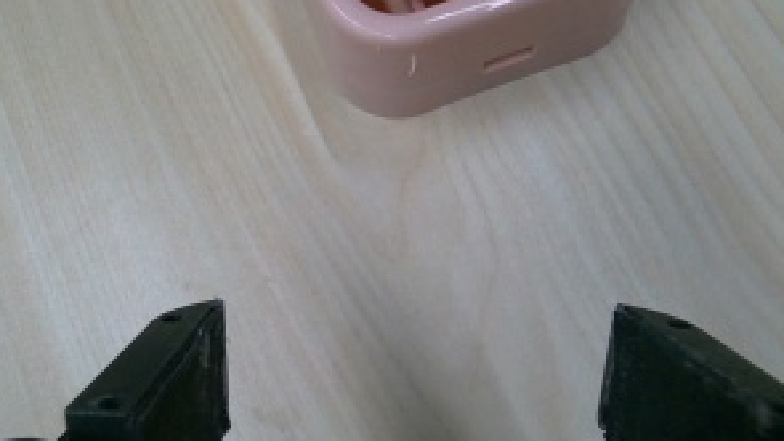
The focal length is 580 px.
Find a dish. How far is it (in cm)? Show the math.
Location: (434, 78)
Endpoints: (322, 46), (601, 46)
Size in pixels = 601 − 322 = 279 px
Physical size ≈ 7.7 cm
Distance = focal length × physical size ÷ size in pixels = 580 × 7.7 ÷ 279 = 16.0 cm
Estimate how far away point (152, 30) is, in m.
0.173
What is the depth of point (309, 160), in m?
0.163
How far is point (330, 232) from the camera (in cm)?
15.9
